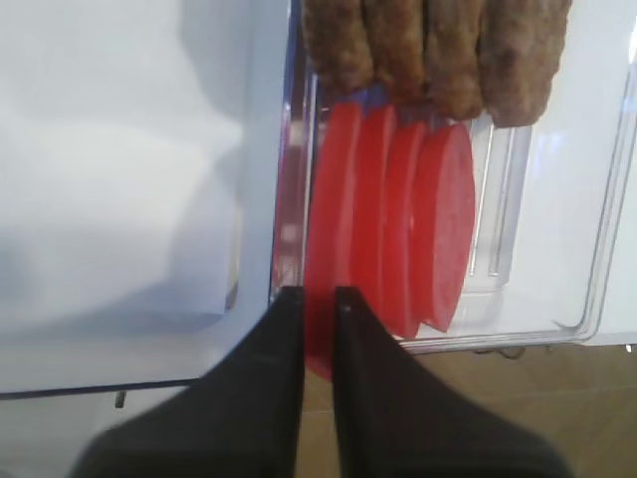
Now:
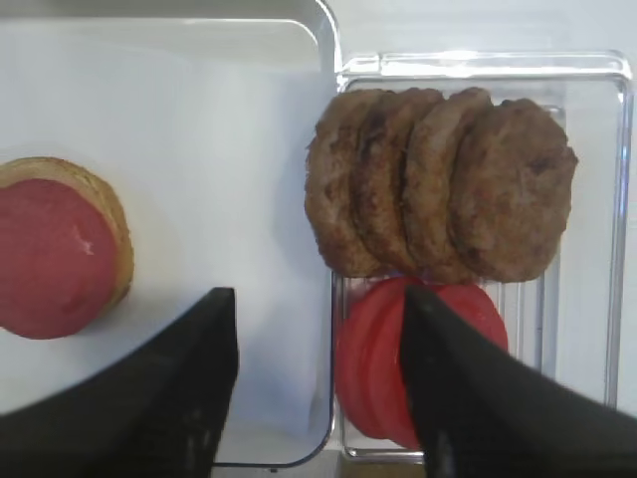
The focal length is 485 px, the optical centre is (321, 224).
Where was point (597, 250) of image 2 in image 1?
[566, 108]
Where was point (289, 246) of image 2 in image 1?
[205, 61]
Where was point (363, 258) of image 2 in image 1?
[363, 50]
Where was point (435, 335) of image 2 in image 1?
on the gripper
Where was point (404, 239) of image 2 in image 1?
[423, 25]
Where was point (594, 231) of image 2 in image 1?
[567, 85]
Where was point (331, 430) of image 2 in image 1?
hidden
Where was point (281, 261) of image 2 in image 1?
[192, 84]
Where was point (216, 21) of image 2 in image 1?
out of view
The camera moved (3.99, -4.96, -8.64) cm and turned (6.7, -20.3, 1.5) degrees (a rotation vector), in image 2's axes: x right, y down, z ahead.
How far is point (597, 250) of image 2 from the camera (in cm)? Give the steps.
Match in image 1: (566, 108)
Lens distortion: small
Corrected for the turn = (566, 108) rotated by (-6.7, 20.3, -1.5) degrees = (827, 131)
Shift in x = 827 - 597 = 230 px
Pixels from centre = 827 - 321 = 506 px
Depth = (focal length * move right - pixels from centre * move ahead) / shift = (485 * 3.99 - 506 * (-8.64)) / 230 = (1935.15 - (-4371.84)) / 230 = 6306.99 / 230 = 27.4 cm
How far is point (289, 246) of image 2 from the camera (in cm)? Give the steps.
Match in image 1: (205, 61)
Lens distortion: small
Corrected for the turn = (205, 61) rotated by (-6.7, 20.3, -1.5) degrees = (377, 126)
Shift in y = 126 - 246 = -120 px
Pixels from centre = 126 - 224 = -98 px
Depth = (focal length * move down - pixels from centre * move ahead) / shift = (485 * (-4.96) - (-98) * (-8.64)) / (-120) = (-2405.6 - 846.72) / (-120) = -3252.32 / (-120) = 27.1 cm
